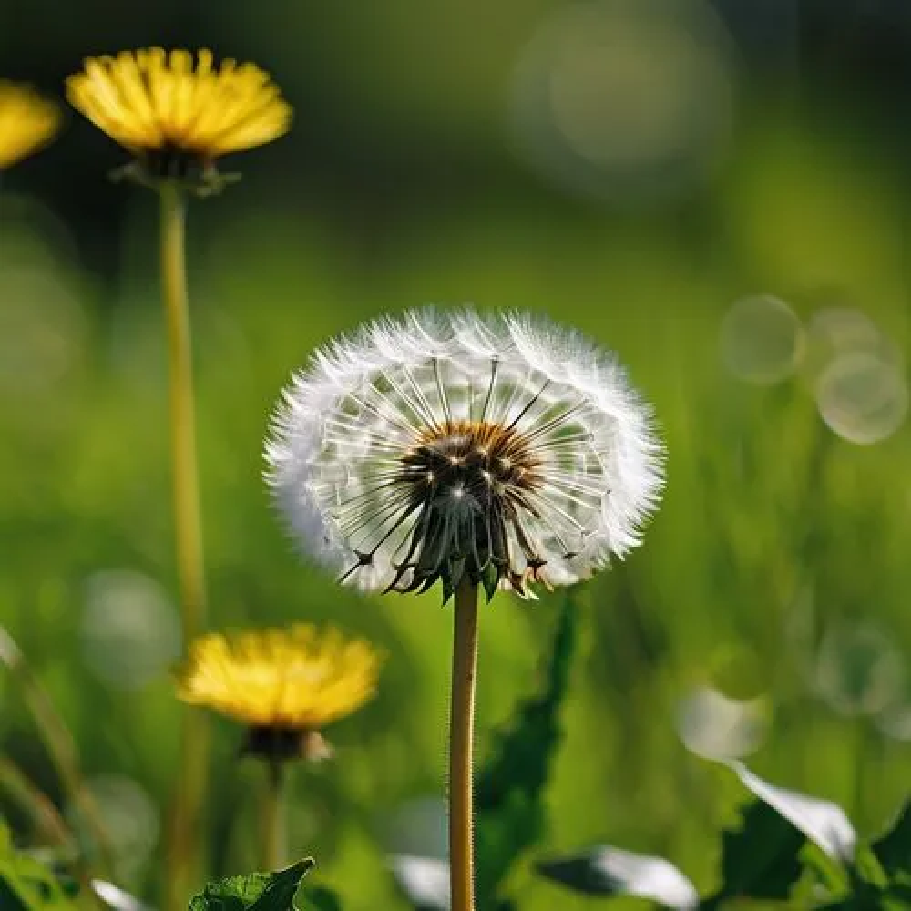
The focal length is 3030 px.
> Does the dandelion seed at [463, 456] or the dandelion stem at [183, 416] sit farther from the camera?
The dandelion stem
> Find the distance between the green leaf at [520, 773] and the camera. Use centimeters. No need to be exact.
48 centimeters
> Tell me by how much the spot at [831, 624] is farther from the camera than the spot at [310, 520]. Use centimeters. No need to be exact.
21 centimeters
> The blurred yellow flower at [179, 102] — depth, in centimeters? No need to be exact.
45 centimeters
